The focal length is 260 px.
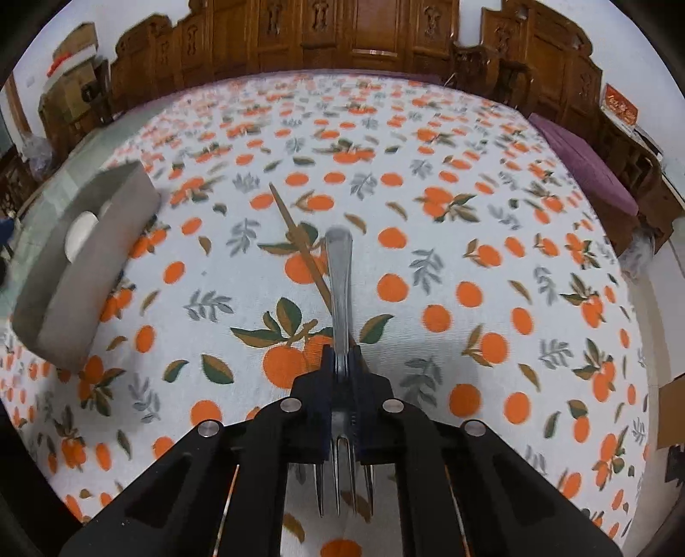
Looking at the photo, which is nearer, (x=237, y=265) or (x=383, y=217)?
(x=237, y=265)

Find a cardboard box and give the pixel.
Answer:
(672, 411)

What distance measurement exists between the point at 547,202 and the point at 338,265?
262 mm

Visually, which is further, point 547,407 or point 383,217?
point 383,217

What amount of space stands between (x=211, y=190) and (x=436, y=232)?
21.2 centimetres

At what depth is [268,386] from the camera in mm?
136

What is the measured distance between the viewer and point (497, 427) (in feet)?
0.390

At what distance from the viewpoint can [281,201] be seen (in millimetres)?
211

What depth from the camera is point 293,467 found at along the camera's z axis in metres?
0.113

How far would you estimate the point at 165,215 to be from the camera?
0.212 metres

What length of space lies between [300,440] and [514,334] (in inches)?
6.01

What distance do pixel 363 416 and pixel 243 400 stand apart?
0.085 meters

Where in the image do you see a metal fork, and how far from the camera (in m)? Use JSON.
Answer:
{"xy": [341, 274], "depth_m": 0.165}

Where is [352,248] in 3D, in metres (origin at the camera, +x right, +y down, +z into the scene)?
(0.008, -0.029, 0.184)

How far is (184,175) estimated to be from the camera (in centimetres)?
24.6

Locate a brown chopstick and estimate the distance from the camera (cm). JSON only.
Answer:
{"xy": [300, 244], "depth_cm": 18.7}

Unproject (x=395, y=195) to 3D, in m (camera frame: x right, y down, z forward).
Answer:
(0.047, -0.081, 0.214)

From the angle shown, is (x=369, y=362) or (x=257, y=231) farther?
(x=257, y=231)

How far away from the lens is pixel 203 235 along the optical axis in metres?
0.195

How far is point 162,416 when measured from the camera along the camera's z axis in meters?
0.122
